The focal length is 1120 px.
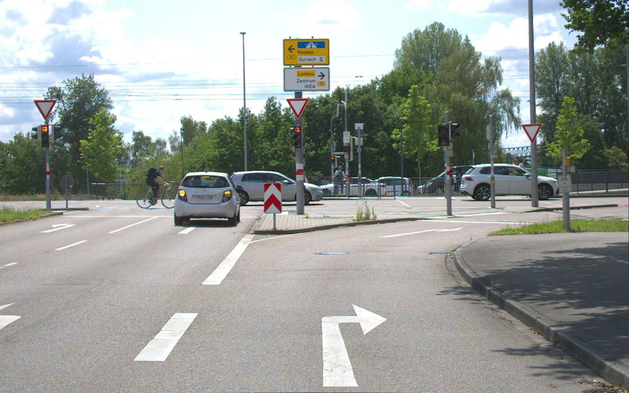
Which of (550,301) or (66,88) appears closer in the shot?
(550,301)

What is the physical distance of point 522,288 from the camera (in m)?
13.6

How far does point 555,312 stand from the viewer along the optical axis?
11314 mm

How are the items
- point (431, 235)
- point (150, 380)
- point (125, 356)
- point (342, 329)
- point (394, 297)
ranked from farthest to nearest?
1. point (431, 235)
2. point (394, 297)
3. point (342, 329)
4. point (125, 356)
5. point (150, 380)

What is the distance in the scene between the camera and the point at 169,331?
34.5 ft

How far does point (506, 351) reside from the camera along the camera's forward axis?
9652 mm

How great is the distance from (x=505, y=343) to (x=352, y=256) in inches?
384

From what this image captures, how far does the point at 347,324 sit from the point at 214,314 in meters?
1.48

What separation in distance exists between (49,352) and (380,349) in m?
2.76

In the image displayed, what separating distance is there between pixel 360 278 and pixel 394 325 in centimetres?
482

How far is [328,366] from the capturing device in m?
8.85

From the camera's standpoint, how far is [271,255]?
66.7 ft

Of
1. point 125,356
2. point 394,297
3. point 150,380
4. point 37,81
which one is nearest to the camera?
point 150,380

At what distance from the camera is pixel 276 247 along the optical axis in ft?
74.0

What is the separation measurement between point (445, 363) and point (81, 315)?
4379 mm

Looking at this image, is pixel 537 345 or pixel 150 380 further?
pixel 537 345

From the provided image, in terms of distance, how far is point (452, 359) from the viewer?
9180 mm

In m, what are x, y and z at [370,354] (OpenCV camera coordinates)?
(0.48, 1.35, 9.37)

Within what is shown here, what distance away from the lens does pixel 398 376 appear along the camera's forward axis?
27.4 feet

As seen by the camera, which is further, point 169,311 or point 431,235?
point 431,235

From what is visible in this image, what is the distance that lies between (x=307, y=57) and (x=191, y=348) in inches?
1222

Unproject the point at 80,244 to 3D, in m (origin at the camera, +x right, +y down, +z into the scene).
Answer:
(-4.64, 1.04, 22.48)

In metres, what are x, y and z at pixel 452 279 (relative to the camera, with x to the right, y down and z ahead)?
(1.98, 1.23, 15.91)
